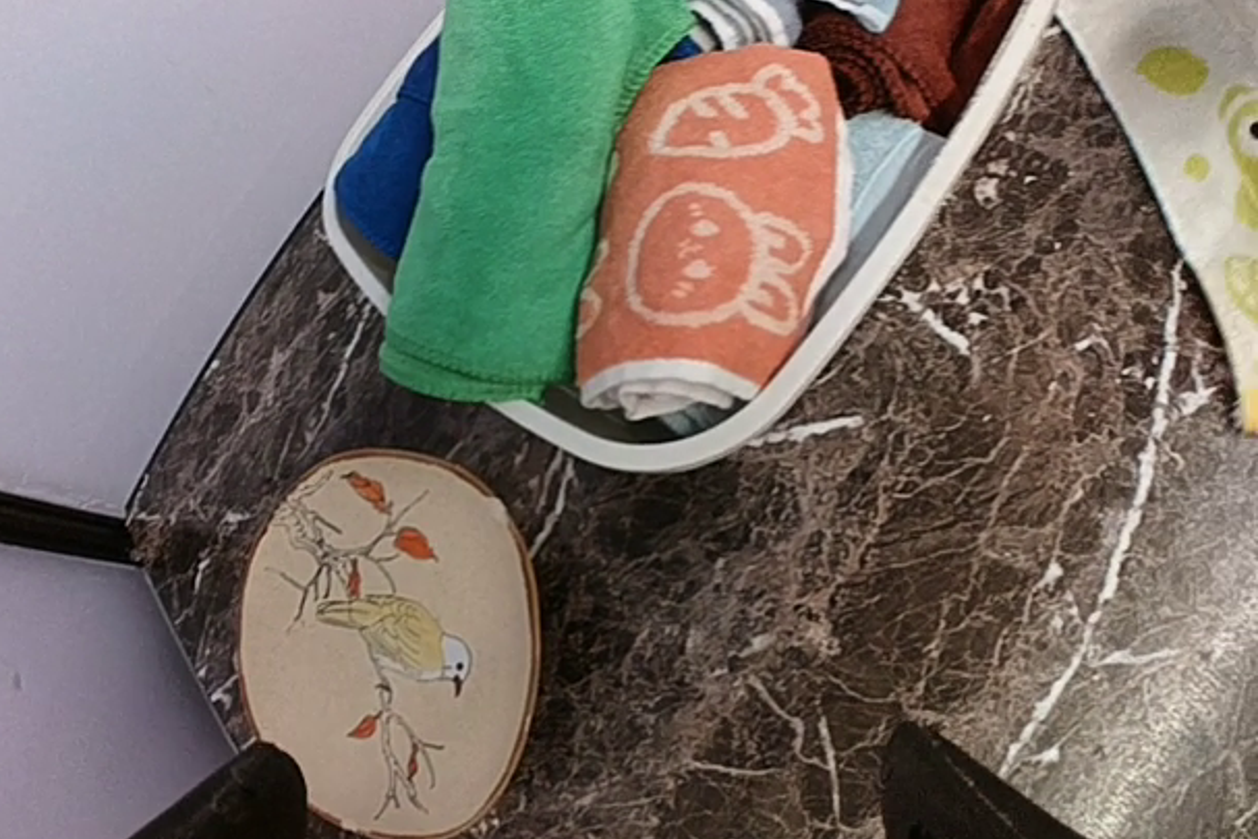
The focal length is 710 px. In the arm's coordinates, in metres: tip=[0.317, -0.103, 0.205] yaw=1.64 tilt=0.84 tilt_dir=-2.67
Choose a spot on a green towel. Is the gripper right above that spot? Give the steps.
Green towel: at (560, 27)
Going straight down, the gripper lands at: (786, 688)
Offset right in the image ≈ -0.029 m
Offset up in the image ≈ 0.214 m
Image right, in the arm's axes = (cos(yaw), sin(yaw)) = (cos(1.64), sin(1.64)) = (-0.069, 0.998)
Image up, in the arm's axes = (-sin(yaw), cos(yaw)) = (-0.998, -0.069)
Move = offset right · image right + offset up · image up = -0.029 · (-0.069, 0.998) + 0.214 · (-0.998, -0.069) = (-0.212, -0.044) m
Target = tip + move = (0.317, -0.103) + (-0.212, -0.044) = (0.105, -0.147) m
Length of the move = √((-0.212)² + (-0.044)²) = 0.217 m
Lined up (within 0.02 m)? 0.217 ≥ 0.02, so no
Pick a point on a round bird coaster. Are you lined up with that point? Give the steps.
Round bird coaster: at (390, 618)
Going straight down, the gripper lands at: (786, 688)
Offset right in the image ≈ -0.189 m
Offset up in the image ≈ 0.033 m
Image right, in the arm's axes = (cos(yaw), sin(yaw)) = (cos(1.64), sin(1.64)) = (-0.069, 0.998)
Image up, in the arm's axes = (-sin(yaw), cos(yaw)) = (-0.998, -0.069)
Move = offset right · image right + offset up · image up = -0.189 · (-0.069, 0.998) + 0.033 · (-0.998, -0.069) = (-0.020, -0.191) m
Target = tip + move = (0.317, -0.103) + (-0.020, -0.191) = (0.297, -0.294) m
Length of the move = √((-0.020)² + (-0.191)²) = 0.192 m
Lined up (within 0.02 m)? 0.192 ≥ 0.02, so no
